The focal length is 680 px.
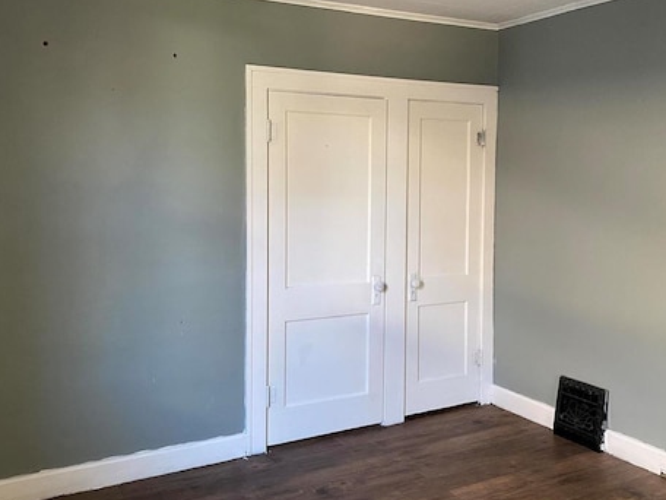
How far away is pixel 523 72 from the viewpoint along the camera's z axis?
4.09m

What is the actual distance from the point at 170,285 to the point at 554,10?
103 inches

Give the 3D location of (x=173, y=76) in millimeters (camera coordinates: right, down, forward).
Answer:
(-787, -856, 3361)

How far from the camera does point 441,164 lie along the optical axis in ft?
13.6

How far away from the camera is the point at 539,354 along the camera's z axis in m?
4.09

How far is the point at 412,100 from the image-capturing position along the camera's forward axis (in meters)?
3.98

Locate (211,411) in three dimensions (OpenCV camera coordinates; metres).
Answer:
(-0.63, 0.84, 3.62)

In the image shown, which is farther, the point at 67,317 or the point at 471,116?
the point at 471,116

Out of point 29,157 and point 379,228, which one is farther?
point 379,228

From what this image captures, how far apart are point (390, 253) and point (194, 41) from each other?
1606 mm

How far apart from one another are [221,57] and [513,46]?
1859 mm

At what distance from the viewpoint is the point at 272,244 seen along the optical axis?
3669 millimetres

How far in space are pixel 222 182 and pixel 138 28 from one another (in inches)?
33.1

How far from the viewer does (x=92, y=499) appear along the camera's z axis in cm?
326

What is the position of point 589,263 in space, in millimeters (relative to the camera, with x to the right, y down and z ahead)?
(1423, 77, 3711)

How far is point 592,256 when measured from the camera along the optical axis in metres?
3.69

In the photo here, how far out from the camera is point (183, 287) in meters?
3.48

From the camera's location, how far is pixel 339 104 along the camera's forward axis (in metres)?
3.77

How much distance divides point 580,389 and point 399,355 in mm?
1051

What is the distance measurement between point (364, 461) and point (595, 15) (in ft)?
8.84

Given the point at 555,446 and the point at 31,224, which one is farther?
the point at 555,446
